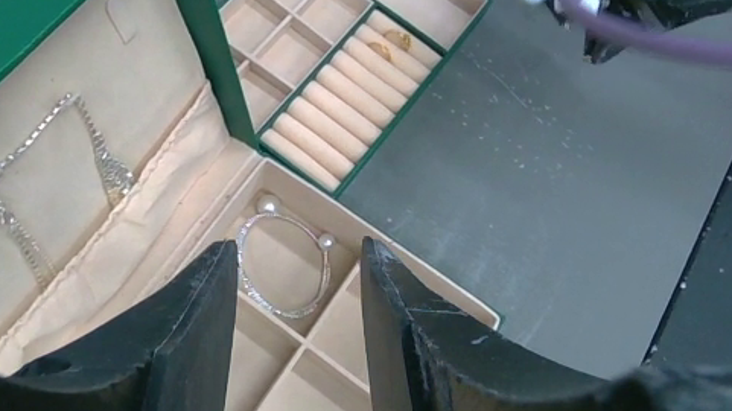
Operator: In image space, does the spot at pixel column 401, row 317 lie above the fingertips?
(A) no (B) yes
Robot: (A)
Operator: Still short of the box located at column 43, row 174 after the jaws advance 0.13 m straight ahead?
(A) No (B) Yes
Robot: (A)
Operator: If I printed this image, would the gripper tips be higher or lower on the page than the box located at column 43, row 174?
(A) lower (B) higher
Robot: (A)
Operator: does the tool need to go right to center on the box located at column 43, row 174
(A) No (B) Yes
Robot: (A)
